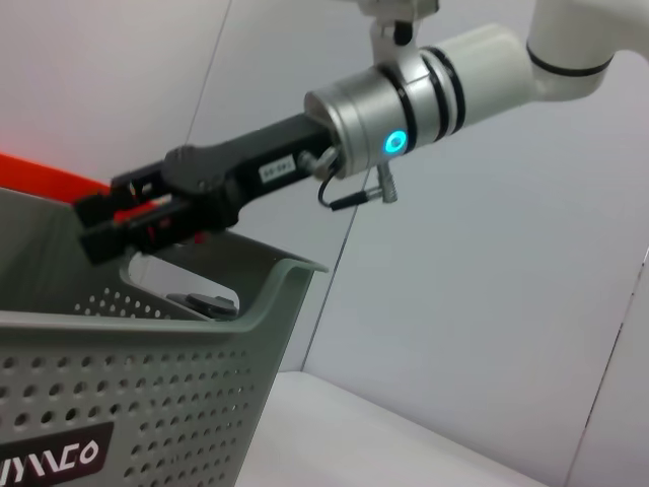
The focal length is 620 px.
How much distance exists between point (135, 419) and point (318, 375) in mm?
672

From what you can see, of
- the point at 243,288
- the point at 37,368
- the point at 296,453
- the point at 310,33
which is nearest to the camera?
the point at 37,368

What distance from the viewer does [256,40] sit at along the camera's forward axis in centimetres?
62.8

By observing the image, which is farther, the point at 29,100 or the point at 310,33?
the point at 310,33

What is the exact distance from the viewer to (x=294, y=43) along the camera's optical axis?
680 millimetres

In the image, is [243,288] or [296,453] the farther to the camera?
[296,453]

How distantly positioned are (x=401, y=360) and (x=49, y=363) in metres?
0.704

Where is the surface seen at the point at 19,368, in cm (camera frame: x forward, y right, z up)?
(20.3, -9.7, -4.0)

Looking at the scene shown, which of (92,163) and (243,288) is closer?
(243,288)

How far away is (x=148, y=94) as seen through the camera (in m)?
0.534

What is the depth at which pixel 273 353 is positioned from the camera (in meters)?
0.343

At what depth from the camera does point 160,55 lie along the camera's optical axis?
532 mm

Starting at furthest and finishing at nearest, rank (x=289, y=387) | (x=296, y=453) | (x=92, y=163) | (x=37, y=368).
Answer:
1. (x=289, y=387)
2. (x=296, y=453)
3. (x=92, y=163)
4. (x=37, y=368)

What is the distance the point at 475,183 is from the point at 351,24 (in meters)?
0.271

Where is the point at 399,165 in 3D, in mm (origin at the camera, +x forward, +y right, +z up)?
(898, 118, 119)

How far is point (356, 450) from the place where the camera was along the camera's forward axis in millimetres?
646

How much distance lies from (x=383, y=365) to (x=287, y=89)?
0.413 m

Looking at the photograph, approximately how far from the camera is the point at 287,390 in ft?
2.586

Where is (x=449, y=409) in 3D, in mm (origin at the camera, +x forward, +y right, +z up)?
(844, 179, -220)

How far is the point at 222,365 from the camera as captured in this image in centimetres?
30.1

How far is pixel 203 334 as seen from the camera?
0.874 ft

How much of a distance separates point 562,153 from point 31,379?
0.758 meters

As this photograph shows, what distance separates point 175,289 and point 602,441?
1.809 ft
